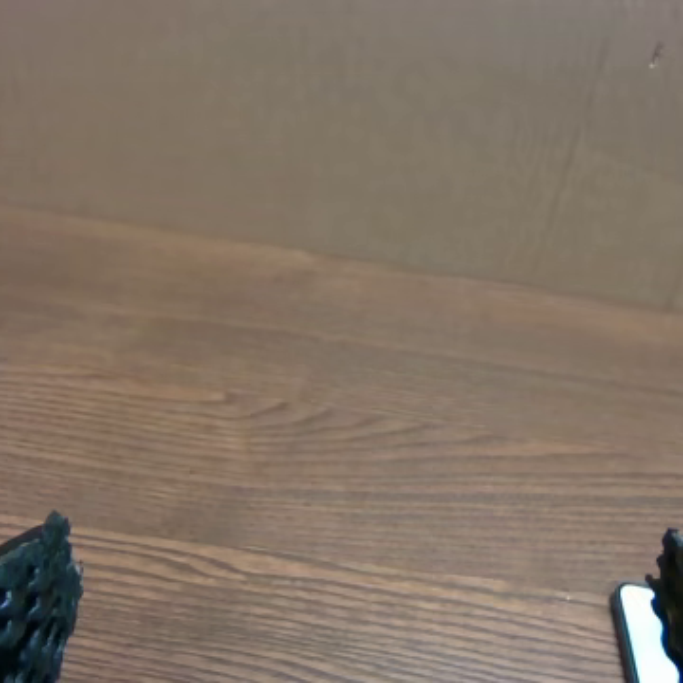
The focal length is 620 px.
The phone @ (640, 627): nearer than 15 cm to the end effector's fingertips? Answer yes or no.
no
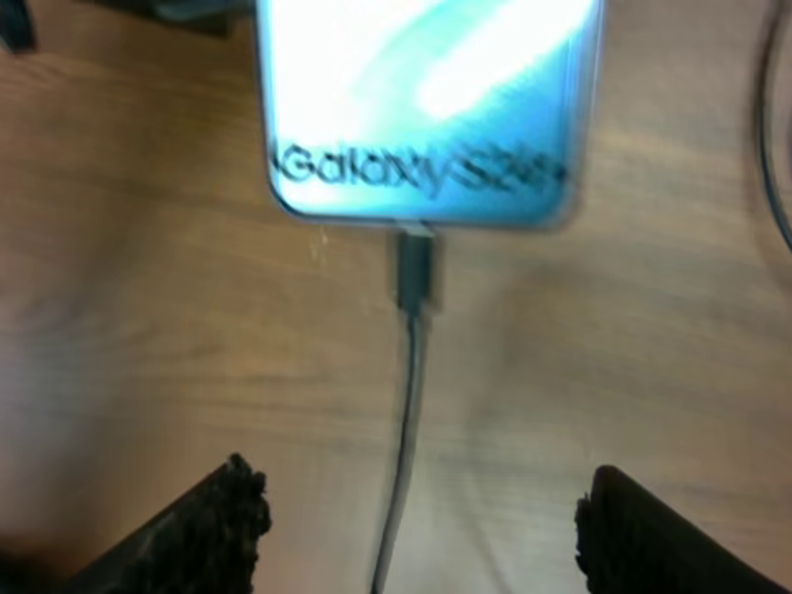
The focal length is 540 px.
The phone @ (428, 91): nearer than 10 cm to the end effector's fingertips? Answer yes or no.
yes
